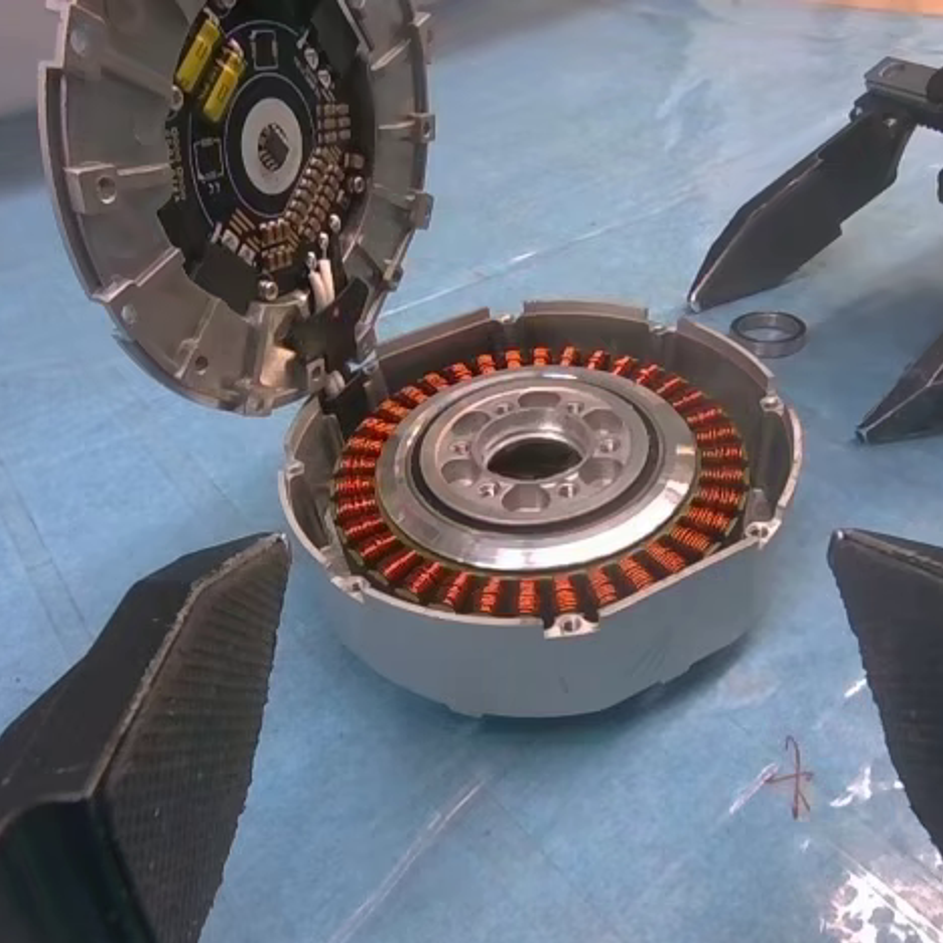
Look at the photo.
> Which piece, right or left, would the lid land in if the picture were sliced top to bottom at a point between the copper-wound motor housing and the lid?
A) left B) right
A
> The lid is not as close as the copper-wound motor housing to which side edge of the photo, right or left?
A) left B) right
B
> If the image were displayed upside down on a monitor, which of the lid or the copper-wound motor housing would a viewer see further down the screen?
A) the lid B) the copper-wound motor housing
A
